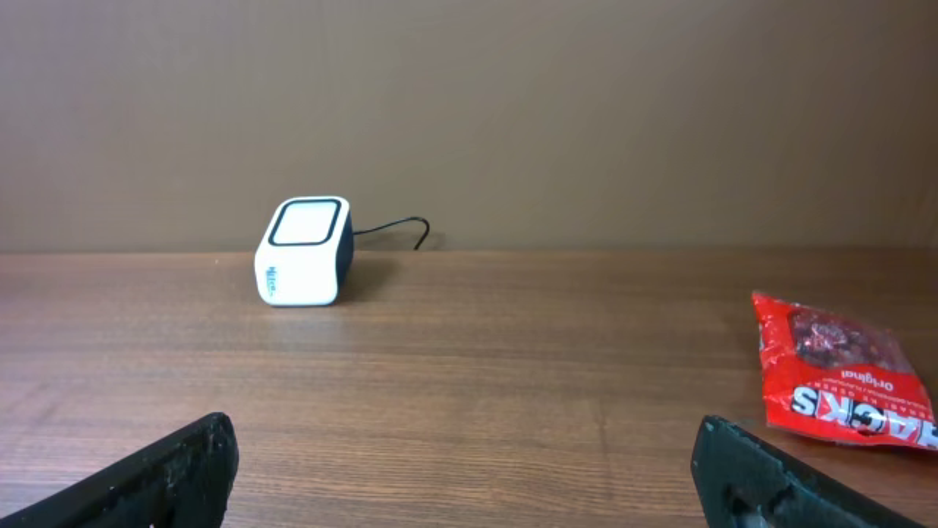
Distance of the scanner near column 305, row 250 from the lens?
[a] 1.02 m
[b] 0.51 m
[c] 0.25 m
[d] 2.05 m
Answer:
b
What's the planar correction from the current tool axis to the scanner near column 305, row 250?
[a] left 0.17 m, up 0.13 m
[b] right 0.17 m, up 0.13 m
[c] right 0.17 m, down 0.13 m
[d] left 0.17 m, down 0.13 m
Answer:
d
